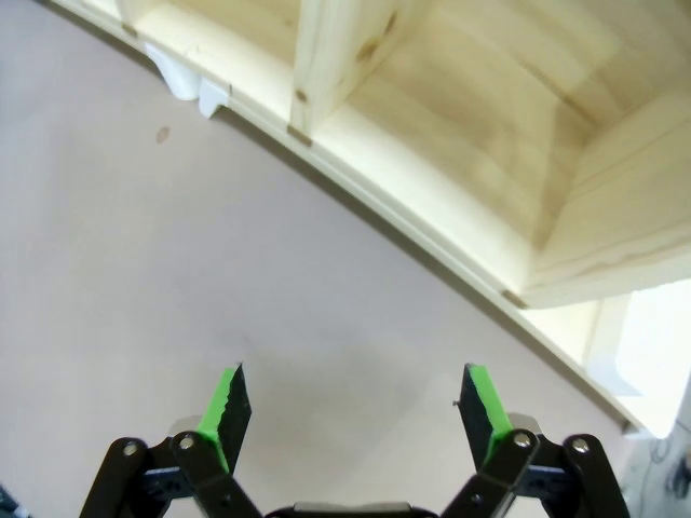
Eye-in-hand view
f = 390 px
Q: Can you tell how far the point at (252, 462) is from the camera? (in mm) Number only.
A: 268
Q: Is it more than 500 mm from the camera to the point at (290, 213)? Reply YES or NO.
A: NO.
Q: ok so the point at (300, 271) and the point at (618, 209), which one is further away from the camera in this shot
A: point at (300, 271)
Q: Need depth of the point at (524, 134) from the camera. (in mm) Number only.
A: 279
Q: Along the viewing direction, how far away is the point at (56, 216)? (in mm) Number only.
A: 273
